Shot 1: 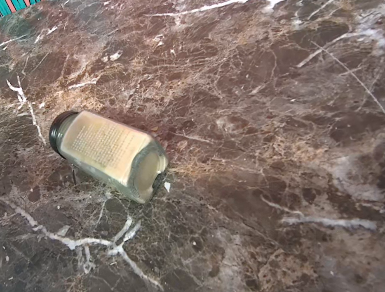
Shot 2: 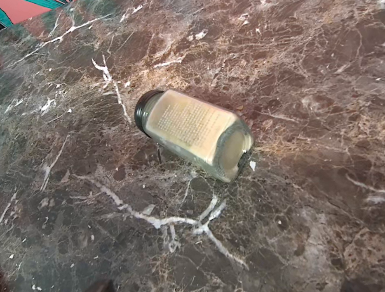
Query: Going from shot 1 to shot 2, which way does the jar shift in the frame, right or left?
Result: Right
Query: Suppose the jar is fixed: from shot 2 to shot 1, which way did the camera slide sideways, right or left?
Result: Right
